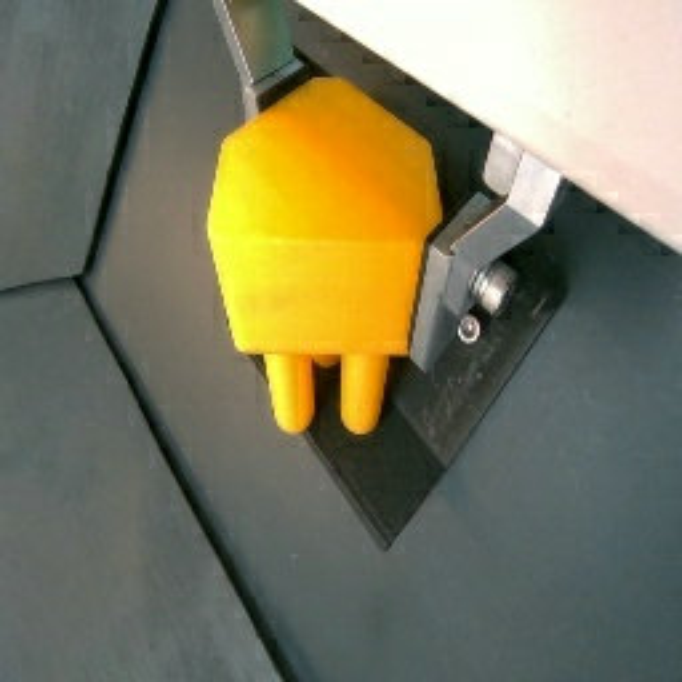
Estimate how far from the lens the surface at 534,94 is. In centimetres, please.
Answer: Looks like 6.7 centimetres.
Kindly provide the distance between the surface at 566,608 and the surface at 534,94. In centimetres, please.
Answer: It comes to 17.1 centimetres.
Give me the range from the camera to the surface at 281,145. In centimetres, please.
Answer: I'd say 12.6 centimetres.
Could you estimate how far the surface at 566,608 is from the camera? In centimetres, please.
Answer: Roughly 17.4 centimetres.
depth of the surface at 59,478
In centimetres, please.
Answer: Roughly 29.6 centimetres from the viewpoint.
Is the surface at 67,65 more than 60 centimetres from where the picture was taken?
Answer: No
